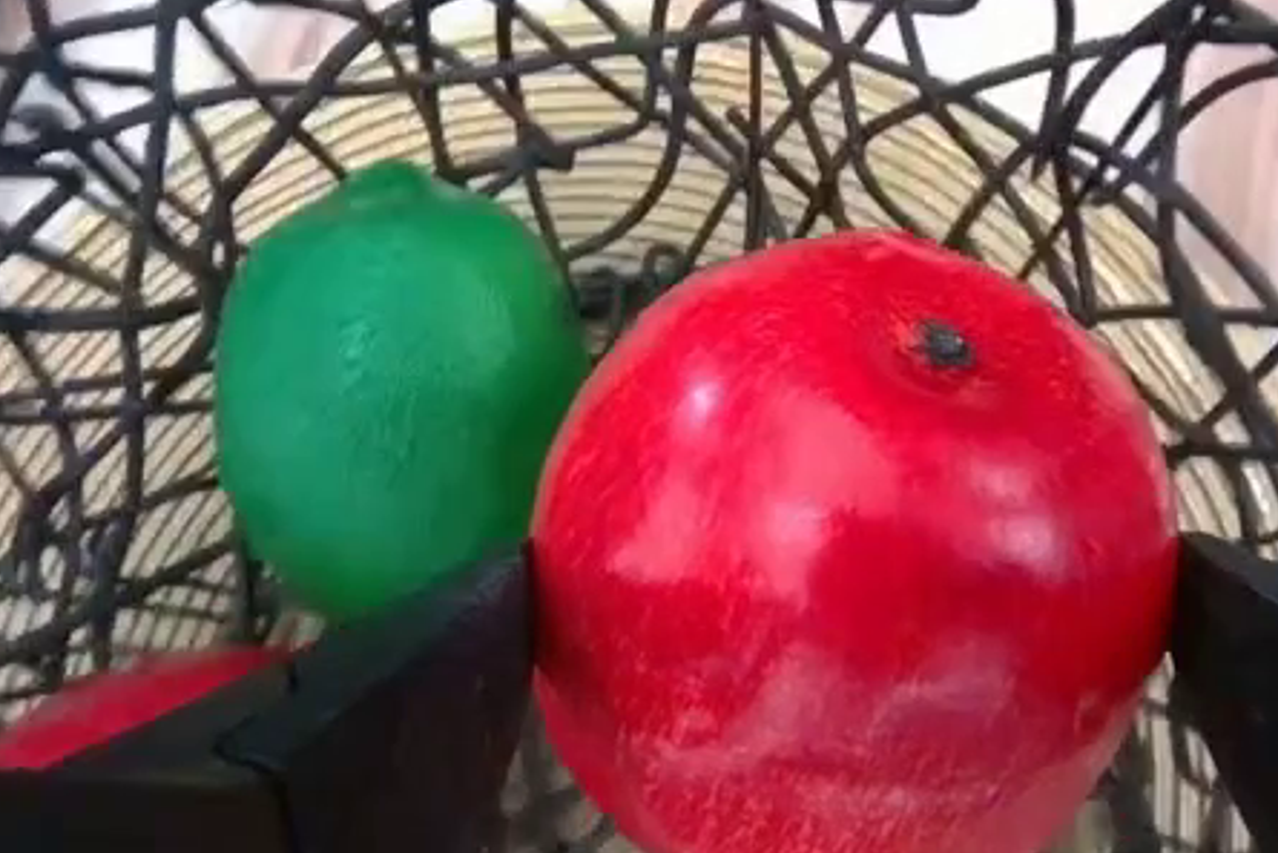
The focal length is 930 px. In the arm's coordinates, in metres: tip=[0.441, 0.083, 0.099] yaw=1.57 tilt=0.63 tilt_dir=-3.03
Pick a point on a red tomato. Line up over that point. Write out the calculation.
Red tomato: pixel (857, 506)
Where the gripper would land: (847, 582)
Offset right in the image ≈ 0.001 m
Offset up in the image ≈ 0.005 m
Image right, in the arm's axes = (cos(yaw), sin(yaw)) = (cos(1.57), sin(1.57)) = (0.001, 1.000)
Image up, in the arm's axes = (-sin(yaw), cos(yaw)) = (-1.000, 0.001)
Move = offset right × image right + offset up × image up = 0.001 × (0.001, 1.000) + 0.005 × (-1.000, 0.001) = (-0.005, 0.001) m
New position = tip + move = (0.441, 0.083) + (-0.005, 0.001) = (0.436, 0.084) m
Length of the move = √((-0.005)² + 0.001²) = 0.005 m
Already lined up (within 0.02 m)? 0.005 < 0.02, so yes
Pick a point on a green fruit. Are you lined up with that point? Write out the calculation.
Green fruit: pixel (397, 337)
Where the gripper would land: (847, 582)
Offset right in the image ≈ -0.073 m
Offset up in the image ≈ 0.044 m
Image right, in the arm's axes = (cos(yaw), sin(yaw)) = (cos(1.57), sin(1.57)) = (0.001, 1.000)
Image up, in the arm's axes = (-sin(yaw), cos(yaw)) = (-1.000, 0.001)
Move = offset right × image right + offset up × image up = -0.073 × (0.001, 1.000) + 0.044 × (-1.000, 0.001) = (-0.044, -0.073) m
New position = tip + move = (0.441, 0.083) + (-0.044, -0.073) = (0.397, 0.010) m
Length of the move = √((-0.044)² + (-0.073)²) = 0.085 m
Lined up (within 0.02 m)? 0.085 ≥ 0.02, so no
